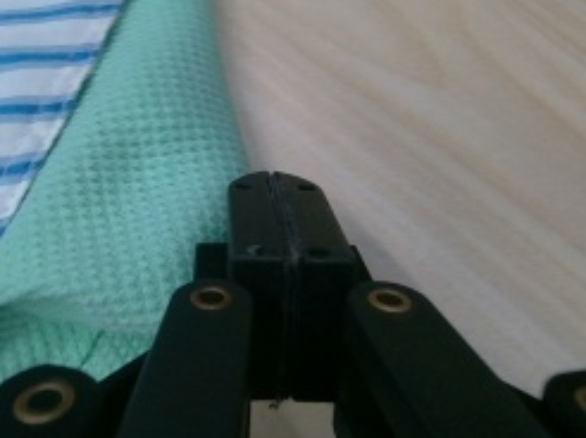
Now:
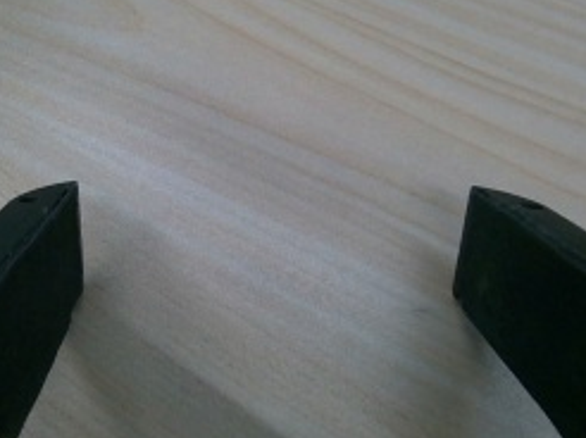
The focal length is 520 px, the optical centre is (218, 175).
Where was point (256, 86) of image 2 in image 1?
[560, 182]
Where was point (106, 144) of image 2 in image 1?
[389, 206]
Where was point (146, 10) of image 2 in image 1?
[448, 64]
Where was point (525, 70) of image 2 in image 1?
out of view
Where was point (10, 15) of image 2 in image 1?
[308, 40]
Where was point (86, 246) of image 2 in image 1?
hidden
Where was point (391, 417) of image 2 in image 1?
out of view
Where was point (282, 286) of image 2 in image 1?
hidden
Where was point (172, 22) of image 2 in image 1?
[475, 84]
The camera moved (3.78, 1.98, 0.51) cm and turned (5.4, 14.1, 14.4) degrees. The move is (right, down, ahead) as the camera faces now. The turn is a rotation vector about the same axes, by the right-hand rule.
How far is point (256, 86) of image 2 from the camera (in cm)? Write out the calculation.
Match in image 1: (560, 182)
Lens distortion: small
Without the rotation = (560, 182) rotated by (-5.4, -14.1, -14.4) degrees = (398, 167)
Parallax in x = 398 - 256 = 142 px
Pixels from centre = 398 - 218 = 180 px
Depth = (focal length * move right - pixels from centre * move ahead) / parallax = (520 * 3.78 - 180 * 0.51) / 142 = (1965.6 - 91.8) / 142 = 1873.8 / 142 = 13.2 cm
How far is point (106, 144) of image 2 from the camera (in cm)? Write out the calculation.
Match in image 1: (389, 206)
Lens distortion: small
Without the rotation = (389, 206) rotated by (-5.4, -14.1, -14.4) degrees = (265, 226)
Parallax in x = 265 - 106 = 159 px
Pixels from centre = 265 - 218 = 47 px
Depth = (focal length * move right - pixels from centre * move ahead) / parallax = (520 * 3.78 - 47 * 0.51) / 159 = (1965.6 - 23.97) / 159 = 1941.63 / 159 = 12.2 cm
